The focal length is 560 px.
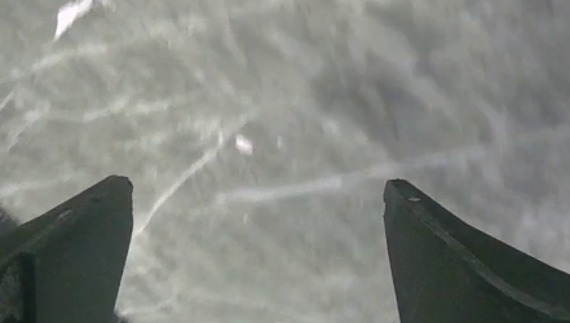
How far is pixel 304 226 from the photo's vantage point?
9.81 inches

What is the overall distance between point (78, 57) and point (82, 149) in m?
0.045

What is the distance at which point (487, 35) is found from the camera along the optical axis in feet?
0.620

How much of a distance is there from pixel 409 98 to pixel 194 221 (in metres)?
0.115

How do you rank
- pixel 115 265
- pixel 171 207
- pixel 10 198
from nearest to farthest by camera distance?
pixel 115 265, pixel 171 207, pixel 10 198

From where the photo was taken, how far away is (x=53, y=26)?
0.736 ft

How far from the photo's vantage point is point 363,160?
22.5 centimetres

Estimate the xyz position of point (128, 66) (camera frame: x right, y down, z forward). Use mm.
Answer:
(-64, -39, 226)

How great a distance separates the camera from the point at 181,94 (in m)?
0.228

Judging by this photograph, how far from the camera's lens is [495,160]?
0.213 meters

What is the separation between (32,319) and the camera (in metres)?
0.093

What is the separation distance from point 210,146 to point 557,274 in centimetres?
16.9

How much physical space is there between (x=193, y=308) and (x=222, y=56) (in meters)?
0.141

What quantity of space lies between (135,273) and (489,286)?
0.778 ft

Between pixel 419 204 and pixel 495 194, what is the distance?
0.113 m

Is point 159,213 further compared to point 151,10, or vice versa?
point 159,213

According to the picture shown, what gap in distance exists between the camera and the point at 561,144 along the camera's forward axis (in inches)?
8.01

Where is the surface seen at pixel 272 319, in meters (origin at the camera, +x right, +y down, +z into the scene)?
(-0.007, 0.078, 0.284)

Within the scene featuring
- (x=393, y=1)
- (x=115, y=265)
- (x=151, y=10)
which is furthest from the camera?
(x=151, y=10)

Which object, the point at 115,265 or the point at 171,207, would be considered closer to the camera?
the point at 115,265

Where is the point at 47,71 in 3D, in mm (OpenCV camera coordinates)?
(-102, -39, 237)

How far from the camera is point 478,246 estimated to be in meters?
0.099
